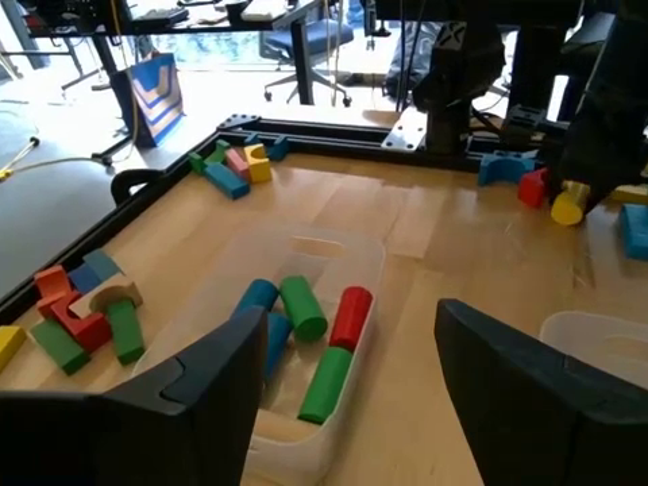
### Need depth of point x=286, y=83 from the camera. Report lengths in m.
3.354 m

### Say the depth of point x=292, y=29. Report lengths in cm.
217.5 cm

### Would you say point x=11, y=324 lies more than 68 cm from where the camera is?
no

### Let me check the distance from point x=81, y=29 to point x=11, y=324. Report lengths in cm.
221.4 cm

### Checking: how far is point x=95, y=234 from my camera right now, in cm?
53.7 cm

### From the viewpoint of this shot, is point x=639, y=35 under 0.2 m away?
no

